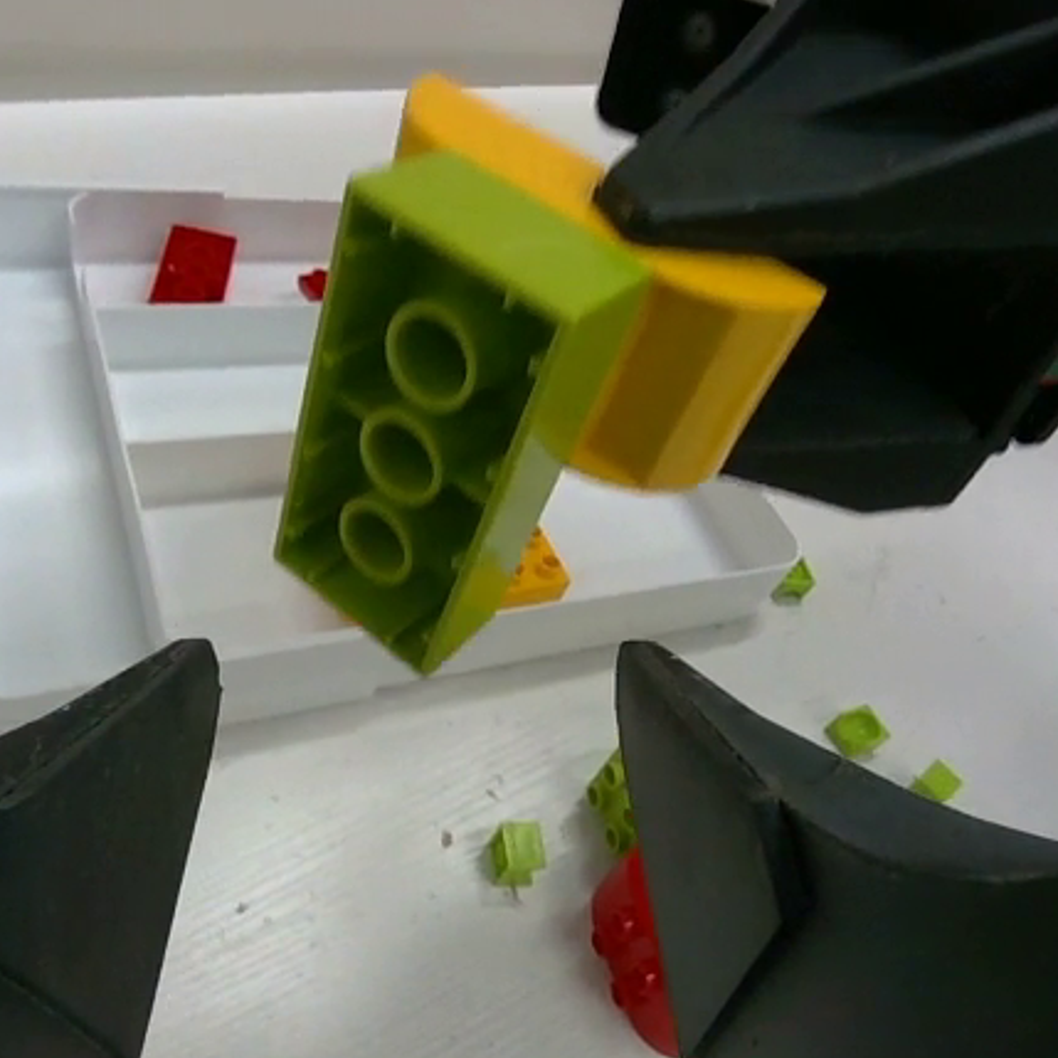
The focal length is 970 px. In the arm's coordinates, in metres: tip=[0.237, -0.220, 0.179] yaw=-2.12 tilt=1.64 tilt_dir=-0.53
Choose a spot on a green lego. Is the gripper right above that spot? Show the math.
Green lego: pixel (479, 314)
Where the gripper would land: (428, 661)
Error right in the image ≈ -0.007 m (as if seen from straight overhead; perspective puts the point's pixel right of the landing spot)
Error up in the image ≈ 0.009 m
Image right, in the arm's axes = (cos(yaw), sin(yaw)) = (cos(-2.12), sin(-2.12)) = (-0.522, -0.853)
Image up, in the arm's axes = (-sin(yaw), cos(yaw)) = (0.853, -0.522)
Move = error right × image right + error up × image up = -0.007 × (-0.522, -0.853) + 0.009 × (0.853, -0.522) = (0.011, 0.001) m
Goal = tip + move = (0.237, -0.220) + (0.011, 0.001) = (0.248, -0.219) m
Length of the move = √(0.011² + 0.001²) = 0.011 m
Lined up (within 0.02 m)? 0.011 < 0.02, so yes
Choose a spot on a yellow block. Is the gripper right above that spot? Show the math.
Yellow block: pixel (721, 321)
Where the gripper would land: (428, 661)
Error right in the image ≈ 0.023 m
Error up in the image ≈ 0.010 m
Image right, in the arm's axes = (cos(yaw), sin(yaw)) = (cos(-2.12), sin(-2.12)) = (-0.522, -0.853)
Image up, in the arm's axes = (-sin(yaw), cos(yaw)) = (0.853, -0.522)
Move = error right × image right + error up × image up = 0.023 × (-0.522, -0.853) + 0.010 × (0.853, -0.522) = (-0.003, -0.025) m
Goal = tip + move = (0.237, -0.220) + (-0.003, -0.025) = (0.234, -0.245) m
Length of the move = √((-0.003)² + (-0.025)²) = 0.025 m
Lined up (within 0.02 m)? 0.025 ≥ 0.02, so no
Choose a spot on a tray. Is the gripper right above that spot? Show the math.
Tray: pixel (107, 430)
Where the gripper would land: (428, 661)
Error right in the image ≈ -0.104 m
Error up in the image ≈ 0.205 m
Image right, in the arm's axes = (cos(yaw), sin(yaw)) = (cos(-2.12), sin(-2.12)) = (-0.522, -0.853)
Image up, in the arm's axes = (-sin(yaw), cos(yaw)) = (0.853, -0.522)
Move = error right × image right + error up × image up = -0.104 × (-0.522, -0.853) + 0.205 × (0.853, -0.522) = (0.229, -0.018) m
Goal = tip + move = (0.237, -0.220) + (0.229, -0.018) = (0.466, -0.238) m
Length of the move = √(0.229² + (-0.018)²) = 0.230 m
Lined up (within 0.02 m)? 0.230 ≥ 0.02, so no
